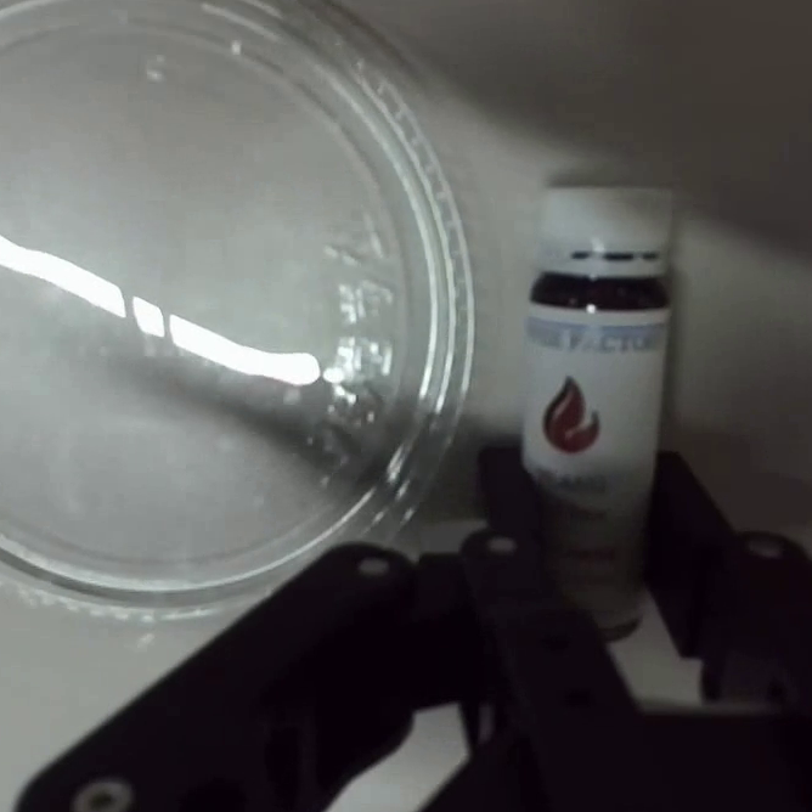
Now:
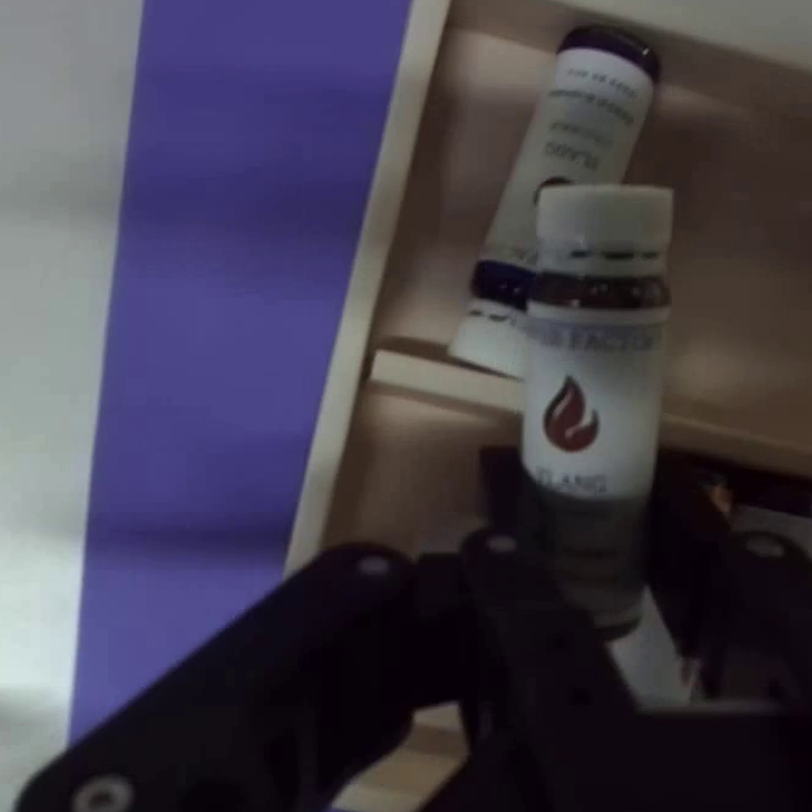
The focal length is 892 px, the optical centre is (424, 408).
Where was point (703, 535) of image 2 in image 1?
on the gripper
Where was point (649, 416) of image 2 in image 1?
moved
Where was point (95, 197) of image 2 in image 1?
out of view
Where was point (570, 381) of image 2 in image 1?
moved
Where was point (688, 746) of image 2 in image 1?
on the gripper
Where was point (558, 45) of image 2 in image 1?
out of view
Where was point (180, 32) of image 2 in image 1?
out of view
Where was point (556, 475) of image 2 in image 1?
moved
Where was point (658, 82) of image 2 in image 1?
out of view
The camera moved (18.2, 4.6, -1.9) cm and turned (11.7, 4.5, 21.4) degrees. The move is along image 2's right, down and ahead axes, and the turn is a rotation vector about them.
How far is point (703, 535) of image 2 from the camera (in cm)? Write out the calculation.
In image 1: it moves with the camera, so can't triangulate
Estimated depth ≈ 13.9 cm
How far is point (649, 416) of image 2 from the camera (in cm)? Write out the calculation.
In image 1: it moved, so can't triangulate
Estimated depth ≈ 15.1 cm
